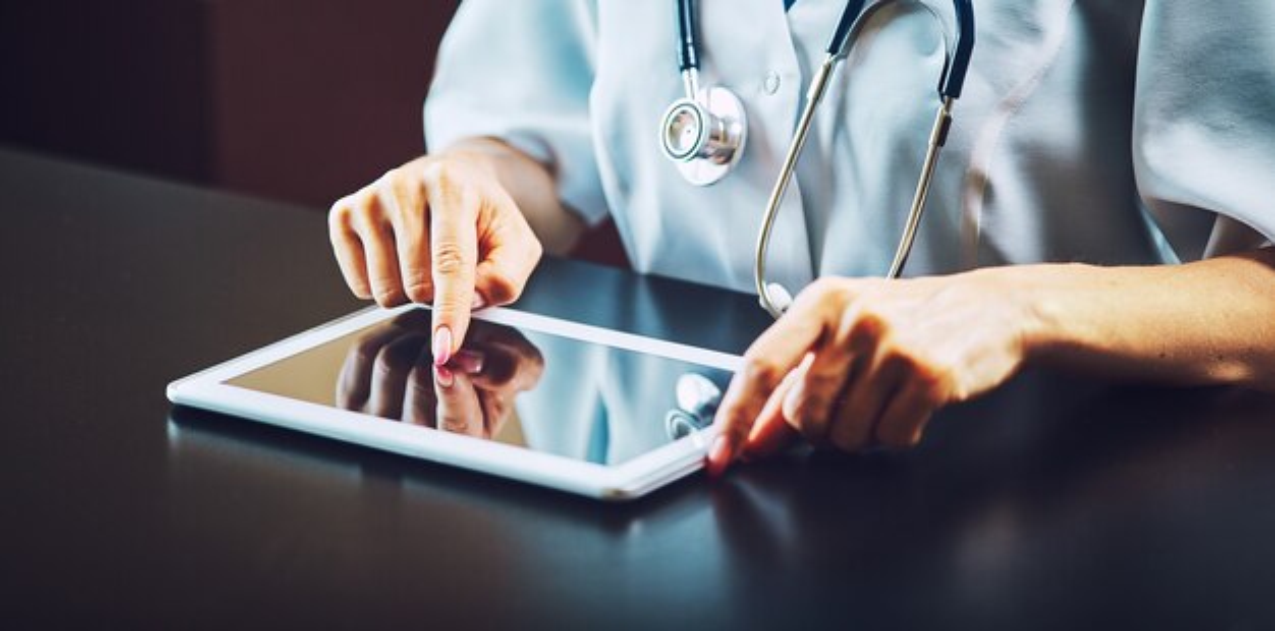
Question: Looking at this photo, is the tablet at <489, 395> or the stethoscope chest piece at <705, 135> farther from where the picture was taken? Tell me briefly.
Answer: The stethoscope chest piece is further away.

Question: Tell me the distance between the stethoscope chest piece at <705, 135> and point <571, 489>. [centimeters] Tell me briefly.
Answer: ~34.8 cm

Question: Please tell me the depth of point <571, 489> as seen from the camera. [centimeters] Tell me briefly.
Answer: About 100.3 cm from the camera.

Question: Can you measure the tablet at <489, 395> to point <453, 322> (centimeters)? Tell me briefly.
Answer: Roughly 8.5 cm.

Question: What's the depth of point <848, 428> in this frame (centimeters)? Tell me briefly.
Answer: Roughly 104.6 cm from the viewpoint.

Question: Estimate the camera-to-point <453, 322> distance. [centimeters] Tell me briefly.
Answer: 117.7 cm, roughly.

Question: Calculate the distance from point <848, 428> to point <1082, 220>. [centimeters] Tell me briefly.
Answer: Close to 30.2 cm.

